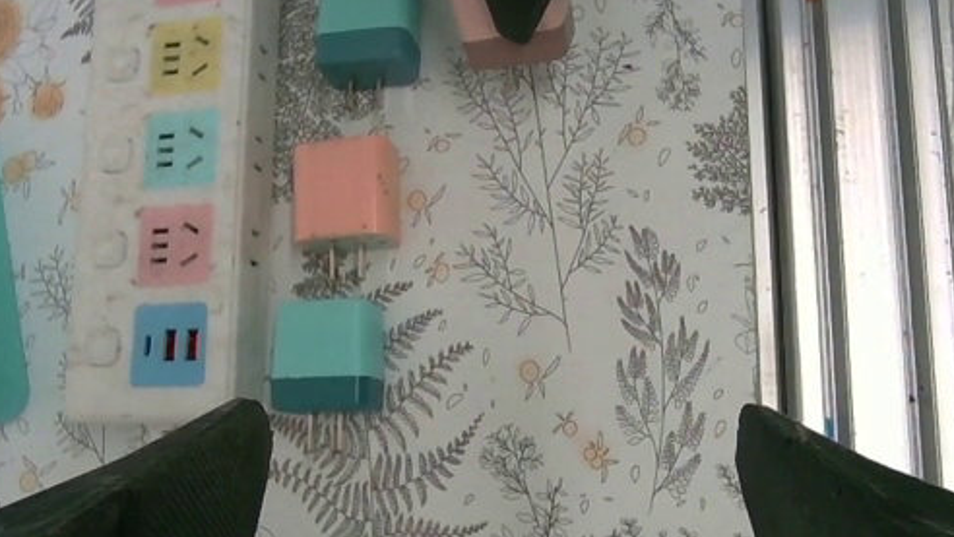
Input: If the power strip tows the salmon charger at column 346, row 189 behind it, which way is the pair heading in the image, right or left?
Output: left
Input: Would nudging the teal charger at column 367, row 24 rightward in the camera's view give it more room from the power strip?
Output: yes
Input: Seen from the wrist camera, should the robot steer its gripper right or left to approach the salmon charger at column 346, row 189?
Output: left
